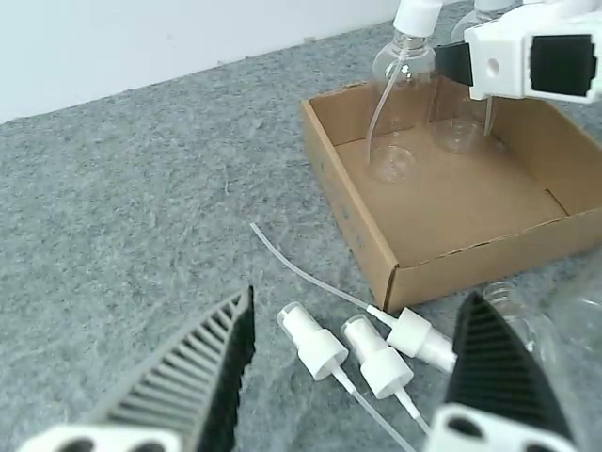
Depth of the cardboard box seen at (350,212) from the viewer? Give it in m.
0.281
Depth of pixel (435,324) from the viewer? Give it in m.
0.267
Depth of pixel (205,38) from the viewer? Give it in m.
0.491
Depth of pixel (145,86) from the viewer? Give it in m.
0.465
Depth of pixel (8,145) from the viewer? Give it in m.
0.426
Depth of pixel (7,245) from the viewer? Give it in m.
0.341
